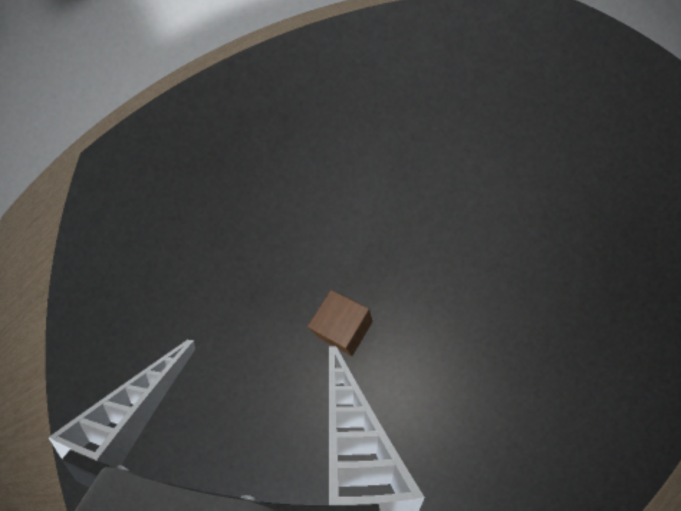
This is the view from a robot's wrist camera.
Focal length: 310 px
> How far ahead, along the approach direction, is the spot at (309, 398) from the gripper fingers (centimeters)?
Roughly 2.5 centimeters ahead of the tips.
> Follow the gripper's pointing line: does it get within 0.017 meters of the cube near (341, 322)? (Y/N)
N
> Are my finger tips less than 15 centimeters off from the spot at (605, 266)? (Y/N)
N
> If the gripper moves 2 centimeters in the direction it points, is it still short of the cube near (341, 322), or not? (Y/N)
Y
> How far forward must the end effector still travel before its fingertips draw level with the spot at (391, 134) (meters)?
Around 0.177 meters forward.
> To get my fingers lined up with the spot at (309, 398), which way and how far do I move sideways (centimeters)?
Something like 2.2 centimeters right.
